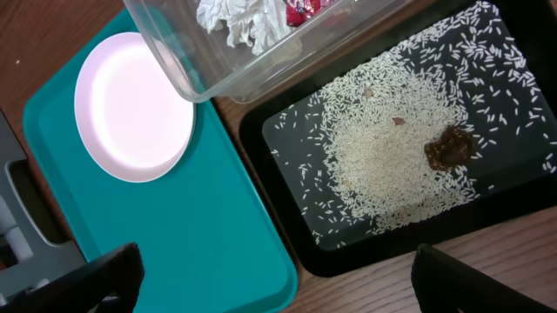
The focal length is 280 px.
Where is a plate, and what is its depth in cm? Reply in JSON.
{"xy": [134, 114], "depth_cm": 37.0}
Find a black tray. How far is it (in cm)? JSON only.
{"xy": [520, 200], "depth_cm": 25.3}
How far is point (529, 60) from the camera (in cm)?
24.0
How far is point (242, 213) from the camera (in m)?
0.343
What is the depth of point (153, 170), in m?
0.365
